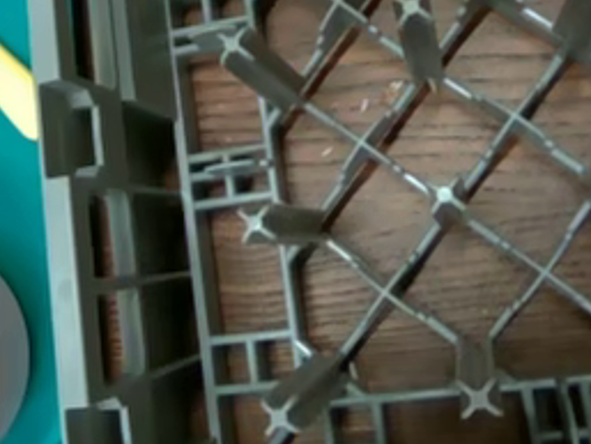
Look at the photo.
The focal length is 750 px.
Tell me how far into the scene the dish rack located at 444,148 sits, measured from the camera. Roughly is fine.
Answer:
29 centimeters.
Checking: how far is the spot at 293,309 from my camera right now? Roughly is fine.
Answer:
29 centimeters.
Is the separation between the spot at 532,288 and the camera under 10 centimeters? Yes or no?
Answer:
No.
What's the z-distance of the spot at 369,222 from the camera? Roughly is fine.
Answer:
30 centimeters.
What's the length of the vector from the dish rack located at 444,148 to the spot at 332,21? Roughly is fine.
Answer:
7 centimeters.
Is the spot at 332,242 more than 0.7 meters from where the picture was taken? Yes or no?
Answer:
No.
